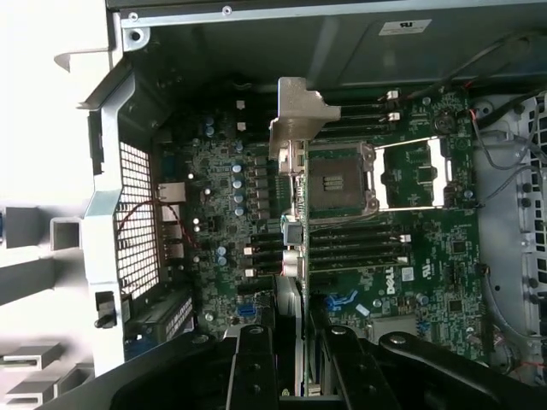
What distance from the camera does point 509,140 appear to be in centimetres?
34.5

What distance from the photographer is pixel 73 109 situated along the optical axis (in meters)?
0.341

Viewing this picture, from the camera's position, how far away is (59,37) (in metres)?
0.178

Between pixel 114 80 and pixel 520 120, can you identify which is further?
pixel 520 120

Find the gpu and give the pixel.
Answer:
(296,222)

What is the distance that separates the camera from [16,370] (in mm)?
337

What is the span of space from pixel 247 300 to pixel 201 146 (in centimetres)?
15.6

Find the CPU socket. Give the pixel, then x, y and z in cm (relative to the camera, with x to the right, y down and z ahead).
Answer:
(338, 184), at (6.4, -2.5, 32.7)

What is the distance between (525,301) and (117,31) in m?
0.432

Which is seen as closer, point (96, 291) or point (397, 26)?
point (96, 291)

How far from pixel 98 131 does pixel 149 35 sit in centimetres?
6.1

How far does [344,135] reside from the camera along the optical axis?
0.328 m

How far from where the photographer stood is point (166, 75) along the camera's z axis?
0.817ft

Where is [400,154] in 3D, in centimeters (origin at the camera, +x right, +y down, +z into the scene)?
(12.6, -5.4, 32.9)

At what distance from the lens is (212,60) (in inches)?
10.04

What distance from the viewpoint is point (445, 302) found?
1.087 feet

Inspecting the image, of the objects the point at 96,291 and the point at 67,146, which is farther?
the point at 67,146

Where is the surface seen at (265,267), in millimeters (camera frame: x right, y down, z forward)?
(-7, 55, 318)

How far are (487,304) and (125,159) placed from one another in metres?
0.360
